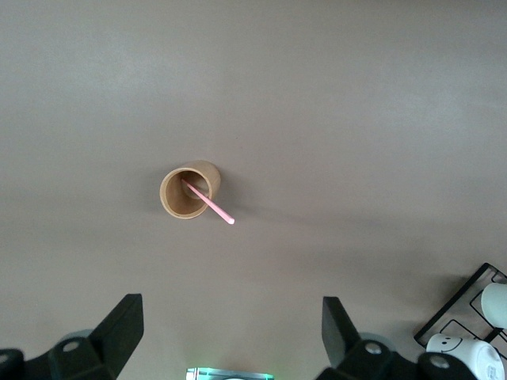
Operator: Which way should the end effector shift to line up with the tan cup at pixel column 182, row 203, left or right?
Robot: Left
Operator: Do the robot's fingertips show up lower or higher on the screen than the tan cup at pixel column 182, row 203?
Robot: Lower
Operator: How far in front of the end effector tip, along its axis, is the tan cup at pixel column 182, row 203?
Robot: ~37.7 centimeters
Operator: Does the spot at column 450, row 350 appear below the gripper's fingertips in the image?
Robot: Yes
